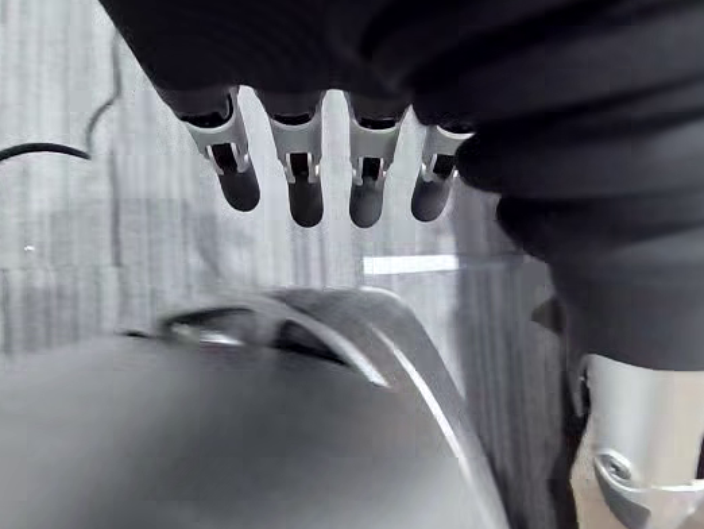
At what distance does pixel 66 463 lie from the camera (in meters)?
0.102

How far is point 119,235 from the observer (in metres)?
0.541

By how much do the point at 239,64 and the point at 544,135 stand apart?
0.060 m

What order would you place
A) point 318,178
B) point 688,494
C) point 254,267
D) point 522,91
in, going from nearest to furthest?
point 522,91 → point 688,494 → point 318,178 → point 254,267

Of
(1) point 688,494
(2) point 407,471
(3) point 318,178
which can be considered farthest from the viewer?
(3) point 318,178

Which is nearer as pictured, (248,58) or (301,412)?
(248,58)

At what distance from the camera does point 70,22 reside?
0.555 m

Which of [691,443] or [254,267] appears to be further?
[254,267]

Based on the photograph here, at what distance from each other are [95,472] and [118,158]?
53.8cm

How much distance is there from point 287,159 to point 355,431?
0.331 ft

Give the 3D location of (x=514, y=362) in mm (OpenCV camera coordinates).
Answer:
(235, 141, 568)

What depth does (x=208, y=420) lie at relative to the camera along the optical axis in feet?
0.393

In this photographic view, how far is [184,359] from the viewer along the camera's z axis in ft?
0.482

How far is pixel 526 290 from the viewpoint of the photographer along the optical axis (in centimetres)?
57.8

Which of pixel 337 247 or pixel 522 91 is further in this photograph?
pixel 337 247

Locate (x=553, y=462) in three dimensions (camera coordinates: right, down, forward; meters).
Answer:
(0.291, 0.286, 0.561)

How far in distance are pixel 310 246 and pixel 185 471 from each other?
1.530 feet

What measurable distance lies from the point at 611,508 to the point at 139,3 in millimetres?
140

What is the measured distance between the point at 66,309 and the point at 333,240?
34.0 cm

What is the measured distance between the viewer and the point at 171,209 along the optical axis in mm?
549

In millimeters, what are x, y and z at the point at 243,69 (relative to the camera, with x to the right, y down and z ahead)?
(-21, -39, 84)

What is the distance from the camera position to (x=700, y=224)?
0.159 feet

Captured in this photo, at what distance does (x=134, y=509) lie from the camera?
0.304 ft
